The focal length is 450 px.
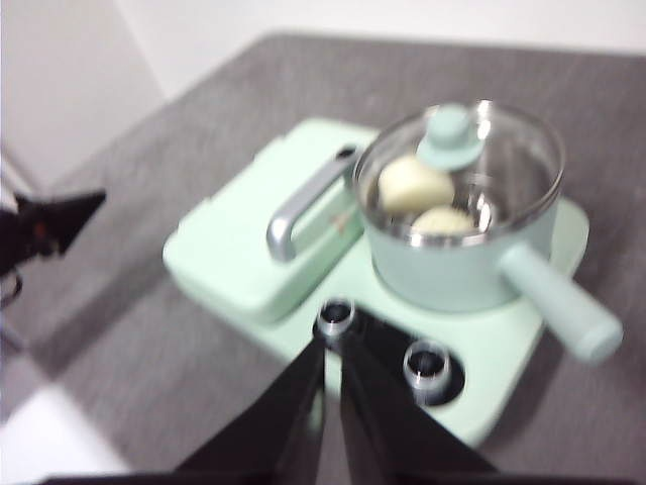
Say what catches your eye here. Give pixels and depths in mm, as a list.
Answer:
- steamer [454, 271]: 325 mm

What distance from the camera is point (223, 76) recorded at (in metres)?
0.952

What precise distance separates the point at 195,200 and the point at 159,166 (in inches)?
5.66

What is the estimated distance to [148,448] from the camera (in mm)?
414

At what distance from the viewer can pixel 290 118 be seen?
0.763m

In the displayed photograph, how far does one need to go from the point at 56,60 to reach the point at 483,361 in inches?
52.47

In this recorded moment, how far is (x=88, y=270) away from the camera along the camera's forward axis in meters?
0.617

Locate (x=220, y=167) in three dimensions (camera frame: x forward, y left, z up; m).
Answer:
(0.713, 0.173, 0.116)

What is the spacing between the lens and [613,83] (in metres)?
0.606

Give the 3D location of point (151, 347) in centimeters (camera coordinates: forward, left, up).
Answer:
(49.5, 19.4, -11.5)

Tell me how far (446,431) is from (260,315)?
325mm

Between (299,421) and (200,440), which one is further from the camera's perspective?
(200,440)

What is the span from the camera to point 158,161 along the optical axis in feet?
2.539

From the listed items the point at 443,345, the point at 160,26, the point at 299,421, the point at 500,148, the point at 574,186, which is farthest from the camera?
the point at 160,26

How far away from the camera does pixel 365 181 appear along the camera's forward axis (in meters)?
0.382

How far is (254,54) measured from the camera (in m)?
0.993

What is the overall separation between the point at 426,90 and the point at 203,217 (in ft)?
1.392

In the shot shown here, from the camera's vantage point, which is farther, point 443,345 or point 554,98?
point 554,98
